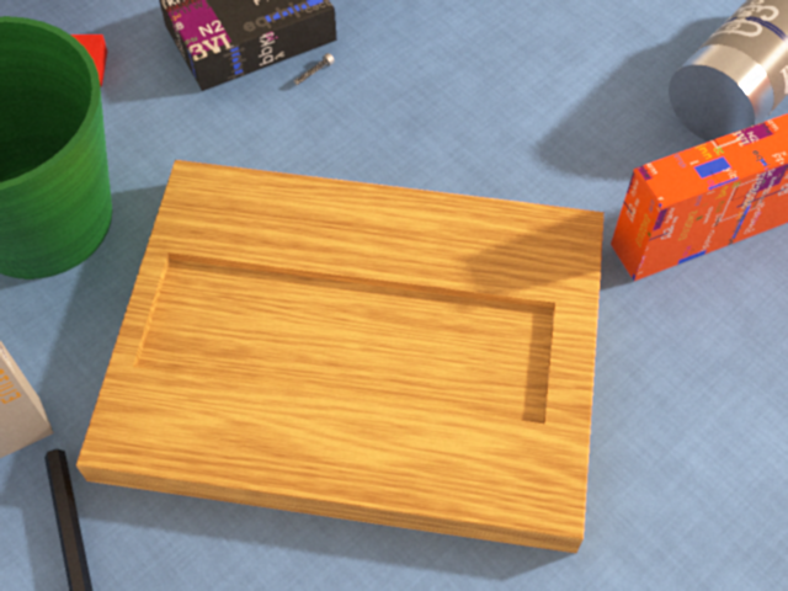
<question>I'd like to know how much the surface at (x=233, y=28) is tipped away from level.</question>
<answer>0°</answer>
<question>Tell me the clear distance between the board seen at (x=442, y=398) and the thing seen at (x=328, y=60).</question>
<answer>6.0 centimeters</answer>
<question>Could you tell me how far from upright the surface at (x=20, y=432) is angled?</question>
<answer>0°</answer>
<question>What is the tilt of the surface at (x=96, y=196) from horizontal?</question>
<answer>80°</answer>
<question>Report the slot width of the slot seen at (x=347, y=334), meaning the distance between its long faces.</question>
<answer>5.2 centimeters</answer>
